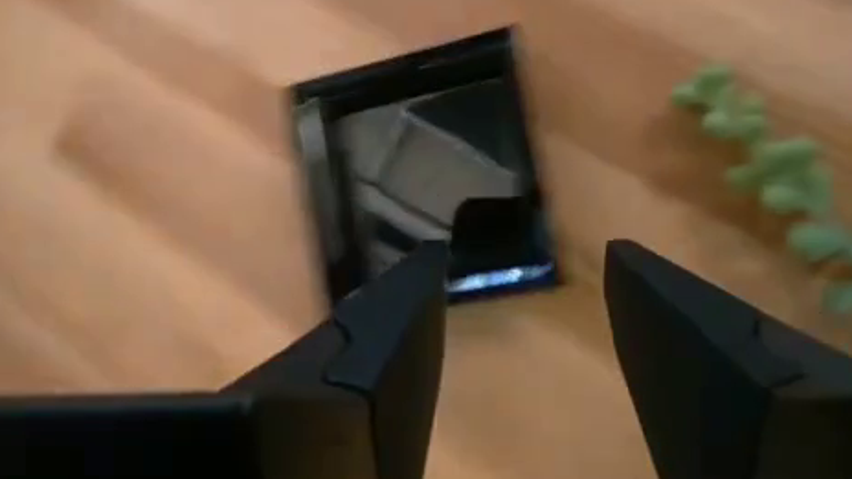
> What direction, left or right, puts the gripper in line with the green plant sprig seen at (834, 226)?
right
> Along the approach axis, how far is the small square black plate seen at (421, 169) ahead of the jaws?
4.9 cm
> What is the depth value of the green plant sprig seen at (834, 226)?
13.7 cm
